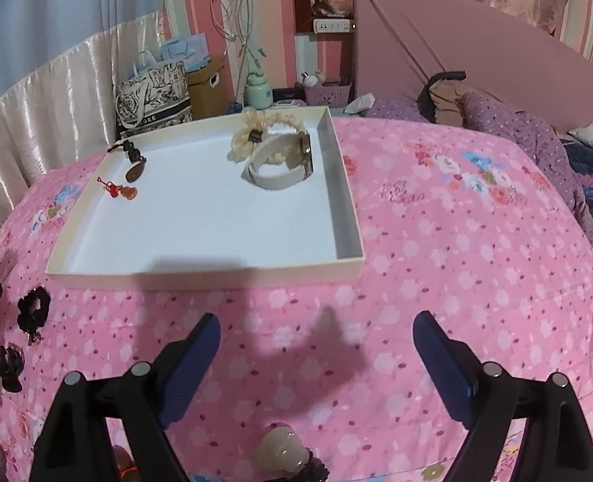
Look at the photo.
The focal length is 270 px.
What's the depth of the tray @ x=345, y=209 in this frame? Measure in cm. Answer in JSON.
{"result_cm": 23.9}
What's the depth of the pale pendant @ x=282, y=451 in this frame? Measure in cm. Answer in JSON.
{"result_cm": 13.8}
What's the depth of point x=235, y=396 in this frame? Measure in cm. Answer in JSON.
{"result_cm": 16.6}
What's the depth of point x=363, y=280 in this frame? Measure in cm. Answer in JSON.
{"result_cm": 21.2}
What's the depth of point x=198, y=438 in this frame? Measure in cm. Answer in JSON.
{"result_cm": 14.6}
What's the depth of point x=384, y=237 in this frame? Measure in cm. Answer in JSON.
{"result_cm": 23.2}
